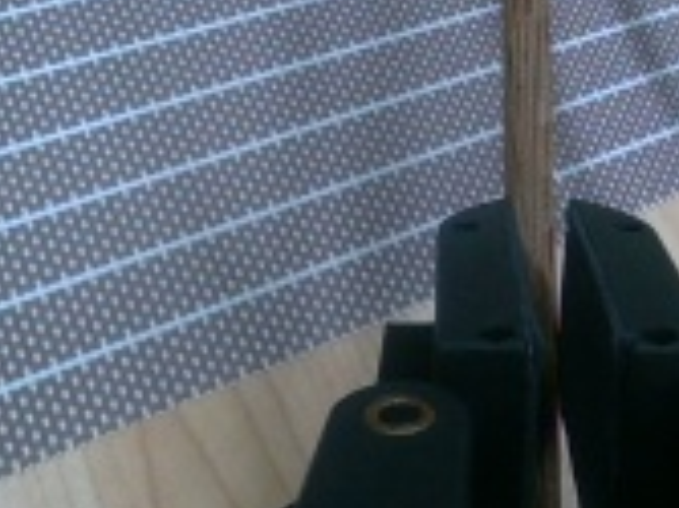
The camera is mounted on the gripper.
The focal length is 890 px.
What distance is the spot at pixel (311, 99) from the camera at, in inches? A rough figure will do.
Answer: 7 in
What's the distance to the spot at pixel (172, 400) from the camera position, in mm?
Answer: 143 mm
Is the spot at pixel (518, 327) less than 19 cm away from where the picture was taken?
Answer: Yes
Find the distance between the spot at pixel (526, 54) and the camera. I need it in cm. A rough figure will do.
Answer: 13 cm
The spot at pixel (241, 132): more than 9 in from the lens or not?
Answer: No
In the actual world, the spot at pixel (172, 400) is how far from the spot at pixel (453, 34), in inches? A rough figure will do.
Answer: 3 in
